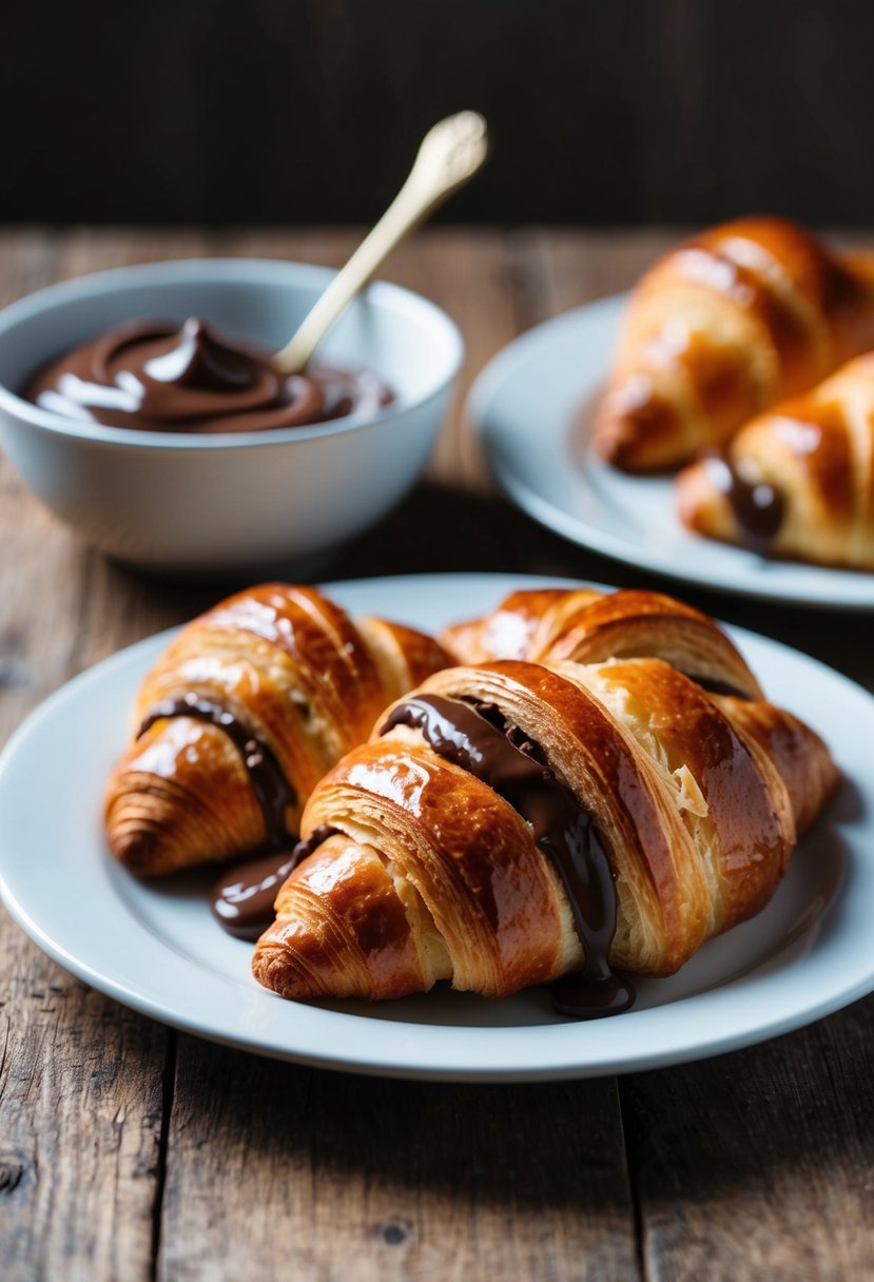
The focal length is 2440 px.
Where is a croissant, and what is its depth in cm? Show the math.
Position in the image: (540, 837)
Opposite edges: (263, 935), (827, 755)
Apparent size = √((827 - 263)² + (935 - 755)²) = 592 px
True size ≈ 13.1 cm
Distance = focal length · true size / apparent size = 2440 · 13.1 / 592 = 54.0 cm
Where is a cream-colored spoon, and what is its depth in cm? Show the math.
Position in the image: (394, 225)
Opposite edges: (283, 368), (480, 117)
Apparent size = √((480 - 283)² + (368 - 117)²) = 319 px
True size ≈ 10.5 cm
Distance = focal length · true size / apparent size = 2440 · 10.5 / 319 = 80.3 cm
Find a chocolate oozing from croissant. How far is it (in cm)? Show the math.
Position in the image: (548, 829)
Opposite edges: (441, 695), (634, 1001)
Apparent size = √((634 - 441)² + (1001 - 695)²) = 362 px
True size ≈ 8.0 cm
Distance = focal length · true size / apparent size = 2440 · 8.0 / 362 = 53.9 cm
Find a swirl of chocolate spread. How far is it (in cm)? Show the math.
Position in the image: (196, 384)
Opposite edges: (37, 375), (391, 393)
Apparent size = √((391 - 37)² + (393 - 375)²) = 354 px
True size ≈ 10.6 cm
Distance = focal length · true size / apparent size = 2440 · 10.6 / 354 = 73.1 cm
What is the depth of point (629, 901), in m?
0.539
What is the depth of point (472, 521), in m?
0.786
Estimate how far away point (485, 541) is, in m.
0.773
